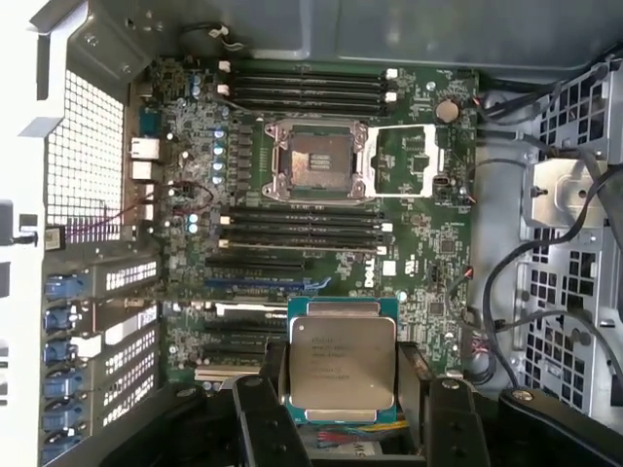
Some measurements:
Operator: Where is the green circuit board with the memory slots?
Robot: Inside the computer case
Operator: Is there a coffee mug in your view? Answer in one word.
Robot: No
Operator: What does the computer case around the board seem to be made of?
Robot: Metal
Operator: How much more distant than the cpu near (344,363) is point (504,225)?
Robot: The gap is 0.220 m.
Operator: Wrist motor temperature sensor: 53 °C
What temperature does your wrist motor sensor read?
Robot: 53 °C
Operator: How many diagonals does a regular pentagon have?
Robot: A regular pentagon has five diagonals.
